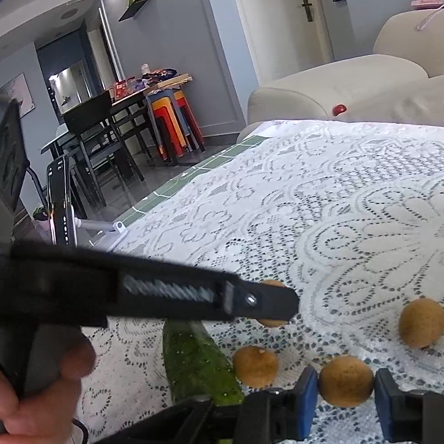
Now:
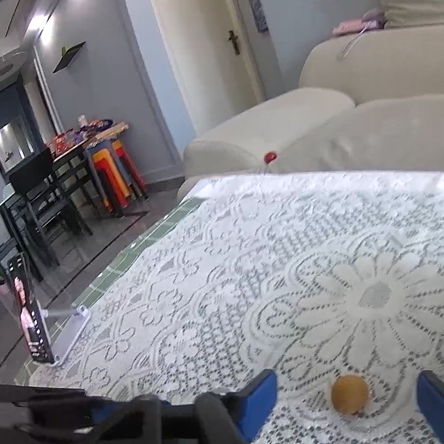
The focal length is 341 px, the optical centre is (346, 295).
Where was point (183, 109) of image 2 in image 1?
[250, 67]
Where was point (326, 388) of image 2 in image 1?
[390, 316]
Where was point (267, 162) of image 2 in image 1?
[336, 114]
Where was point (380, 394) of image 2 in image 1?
out of view
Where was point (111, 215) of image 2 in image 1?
[165, 163]
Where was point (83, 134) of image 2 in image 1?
[145, 81]
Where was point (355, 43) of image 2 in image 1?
[433, 16]
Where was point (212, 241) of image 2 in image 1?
[271, 171]
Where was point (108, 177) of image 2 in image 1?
[166, 126]
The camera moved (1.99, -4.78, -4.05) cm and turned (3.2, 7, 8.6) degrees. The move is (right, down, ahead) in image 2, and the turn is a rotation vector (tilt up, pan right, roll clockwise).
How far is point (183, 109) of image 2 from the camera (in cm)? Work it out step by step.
In image 1: (250, 67)
Lens distortion: too large to triangulate
Depth ≈ 195.0 cm
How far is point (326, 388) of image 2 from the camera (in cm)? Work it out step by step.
In image 1: (390, 316)
Lens distortion: small
With the camera's turn undone = (390, 316) rotated by (-3.2, -7, -8.6) degrees = (352, 331)
Shift in y = 331 - 388 = -57 px
Pixels from centre = 331 - 295 = 36 px
Depth = (focal length · move down - pixels from centre · move ahead) / shift = (341 · (-4.78) - 36 · (-4.05)) / (-57) = (-1629.98 - (-145.8)) / (-57) = -1484.18 / (-57) = 26.0 cm
